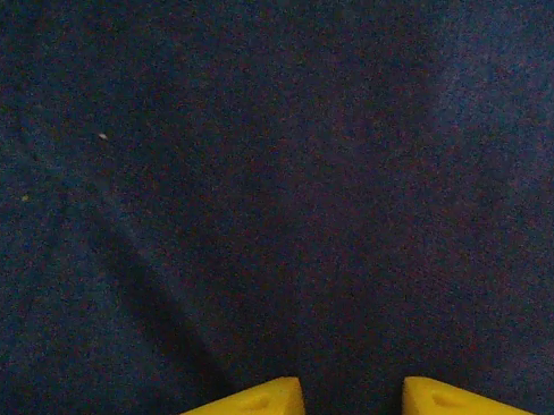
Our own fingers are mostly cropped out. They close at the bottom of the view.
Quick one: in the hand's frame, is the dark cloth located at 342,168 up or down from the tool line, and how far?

up by 0.048 m

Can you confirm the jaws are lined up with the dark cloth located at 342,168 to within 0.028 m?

no

